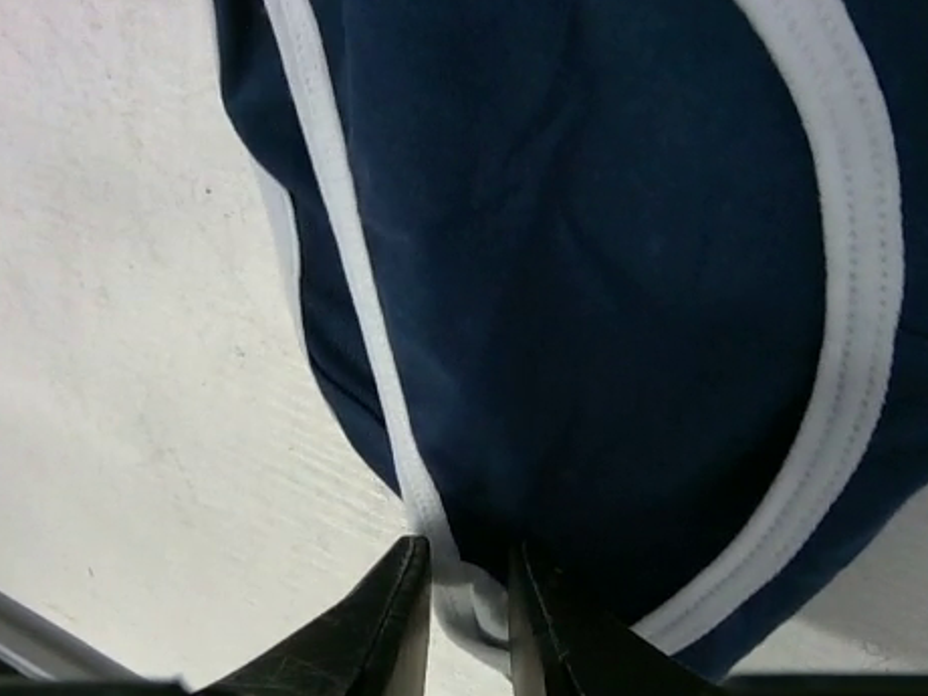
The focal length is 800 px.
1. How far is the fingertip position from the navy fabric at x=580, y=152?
The gap between the jaw tips and the navy fabric at x=580, y=152 is about 0.072 m.
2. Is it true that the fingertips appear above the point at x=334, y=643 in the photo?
Yes.
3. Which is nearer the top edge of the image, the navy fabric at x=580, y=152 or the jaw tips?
The navy fabric at x=580, y=152 is closer to the top edge than the jaw tips.
